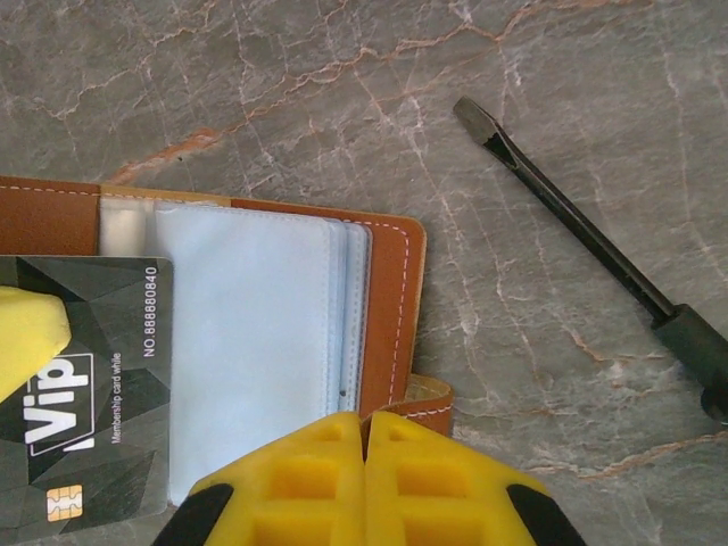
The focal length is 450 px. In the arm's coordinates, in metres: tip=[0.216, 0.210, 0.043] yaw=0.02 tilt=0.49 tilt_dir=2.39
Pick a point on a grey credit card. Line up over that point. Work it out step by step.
Grey credit card: pixel (84, 431)
Spot straight below the gripper: (397, 401)
Gap right in the picture ≈ -0.085 m
Gap up in the picture ≈ -0.013 m
Picture right, in the arm's axes = (cos(yaw), sin(yaw)) = (cos(0.02), sin(0.02)) = (1.000, 0.020)
Picture up, in the arm's axes = (-sin(yaw), cos(yaw)) = (-0.020, 1.000)
Move = gap right × picture right + gap up × picture up = -0.085 × (1.000, 0.020) + (-0.013) × (-0.020, 1.000) = (-0.085, -0.015) m
Goal = tip + move = (0.216, 0.210) + (-0.085, -0.015) = (0.131, 0.195) m
Length of the move = √((-0.085)² + (-0.015)²) = 0.086 m
Lined up to begin with (within 0.02 m)? 0.086 ≥ 0.02, so no
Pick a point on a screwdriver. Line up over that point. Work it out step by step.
Screwdriver: pixel (696, 344)
Spot straight below the gripper: (397, 401)
Gap right in the picture ≈ 0.061 m
Gap up in the picture ≈ 0.021 m
Picture right, in the arm's axes = (cos(yaw), sin(yaw)) = (cos(0.02), sin(0.02)) = (1.000, 0.020)
Picture up, in the arm's axes = (-sin(yaw), cos(yaw)) = (-0.020, 1.000)
Move = gap right × picture right + gap up × picture up = 0.061 × (1.000, 0.020) + 0.021 × (-0.020, 1.000) = (0.061, 0.022) m
Goal = tip + move = (0.216, 0.210) + (0.061, 0.022) = (0.277, 0.232) m
Length of the move = √(0.061² + 0.022²) = 0.065 m
Lined up to begin with (within 0.02 m)? 0.065 ≥ 0.02, so no
